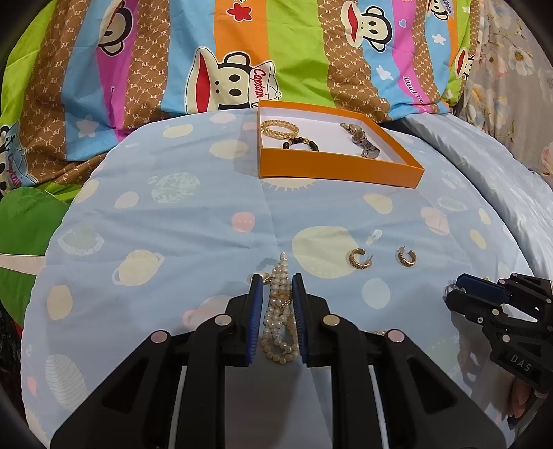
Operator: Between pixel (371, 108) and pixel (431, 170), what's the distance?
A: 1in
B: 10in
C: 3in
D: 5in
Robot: B
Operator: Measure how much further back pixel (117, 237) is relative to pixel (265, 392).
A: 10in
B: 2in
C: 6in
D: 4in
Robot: B
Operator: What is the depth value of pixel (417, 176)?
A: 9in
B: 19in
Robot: A
